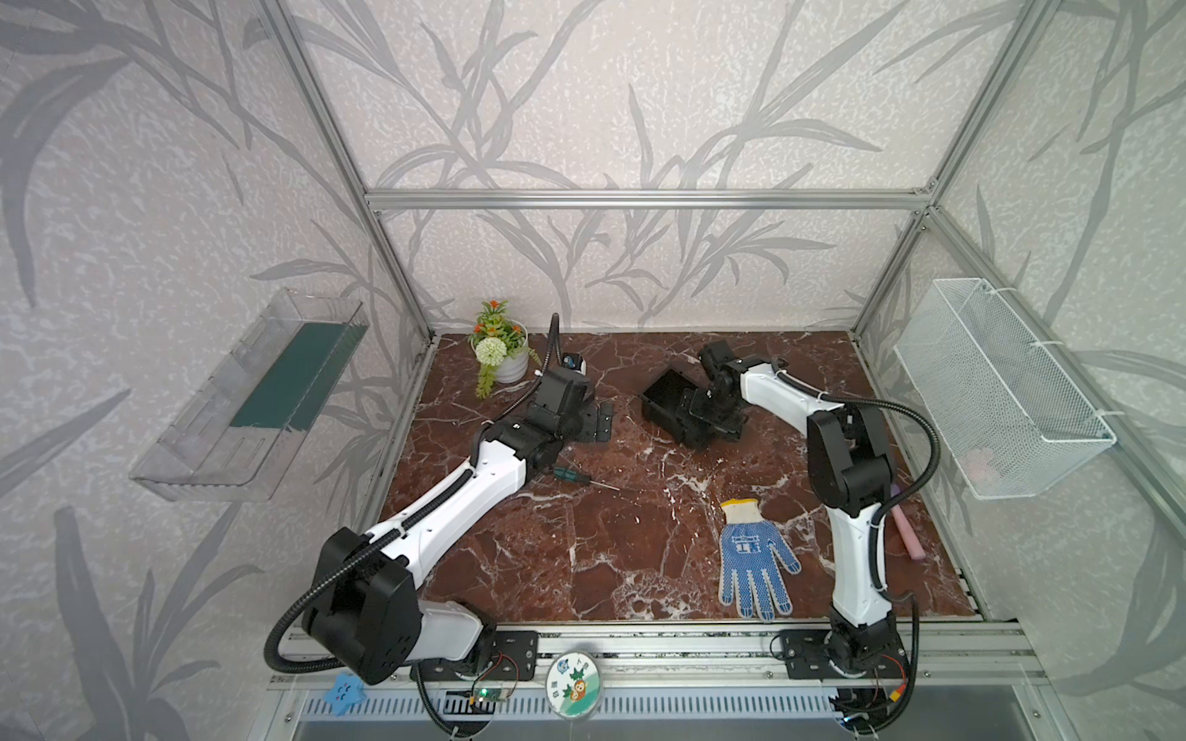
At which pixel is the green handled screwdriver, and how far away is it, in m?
(567, 473), 0.943 m
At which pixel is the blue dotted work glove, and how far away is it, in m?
(752, 548), 0.863 m
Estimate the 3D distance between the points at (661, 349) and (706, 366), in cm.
33.0
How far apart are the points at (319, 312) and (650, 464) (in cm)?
73.0
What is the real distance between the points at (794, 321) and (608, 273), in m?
0.542
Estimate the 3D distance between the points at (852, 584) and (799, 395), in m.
0.271
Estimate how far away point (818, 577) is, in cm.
83.9
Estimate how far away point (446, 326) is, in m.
1.263
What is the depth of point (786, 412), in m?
0.669
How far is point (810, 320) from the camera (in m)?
1.275
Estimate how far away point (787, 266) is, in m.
1.132
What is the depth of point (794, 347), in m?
1.205
